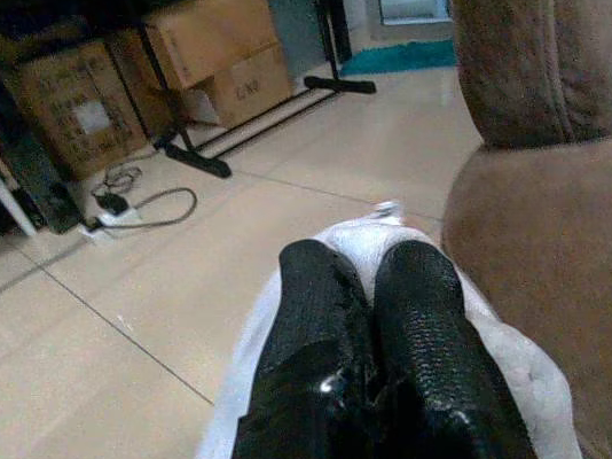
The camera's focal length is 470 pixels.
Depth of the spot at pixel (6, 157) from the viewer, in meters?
1.222 m
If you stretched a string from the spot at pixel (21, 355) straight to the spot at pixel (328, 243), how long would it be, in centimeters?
104.8 cm
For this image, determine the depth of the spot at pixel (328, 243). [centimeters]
9.7 cm
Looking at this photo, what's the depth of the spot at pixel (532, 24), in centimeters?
33.8 cm
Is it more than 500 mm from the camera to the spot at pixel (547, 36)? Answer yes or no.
no
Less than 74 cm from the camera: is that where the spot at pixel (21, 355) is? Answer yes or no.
no
